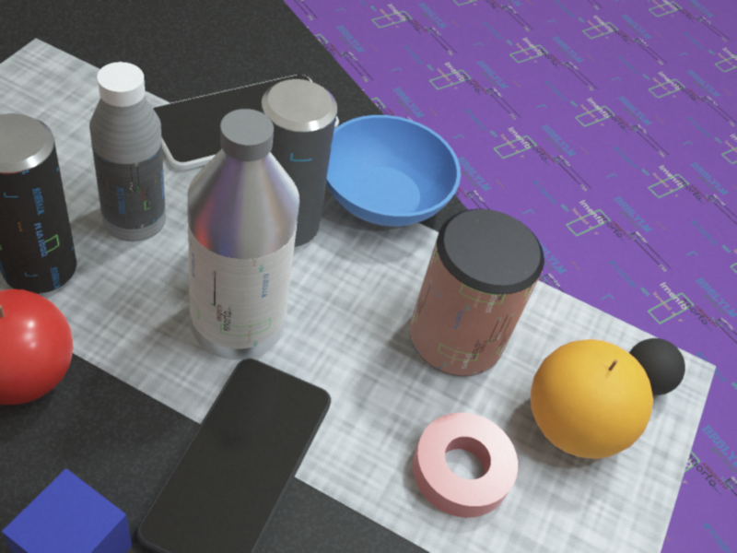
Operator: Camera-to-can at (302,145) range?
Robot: 23.9 inches.
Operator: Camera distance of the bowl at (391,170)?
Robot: 30.2 inches.
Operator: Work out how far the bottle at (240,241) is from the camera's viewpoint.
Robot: 20.7 inches.
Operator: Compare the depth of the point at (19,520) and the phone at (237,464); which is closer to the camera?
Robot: The point at (19,520).
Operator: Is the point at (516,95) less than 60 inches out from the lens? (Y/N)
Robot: N.
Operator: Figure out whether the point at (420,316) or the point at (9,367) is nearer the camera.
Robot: The point at (9,367).
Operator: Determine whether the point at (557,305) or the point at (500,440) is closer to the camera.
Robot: The point at (500,440).
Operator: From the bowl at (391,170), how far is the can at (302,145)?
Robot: 6.7 inches.
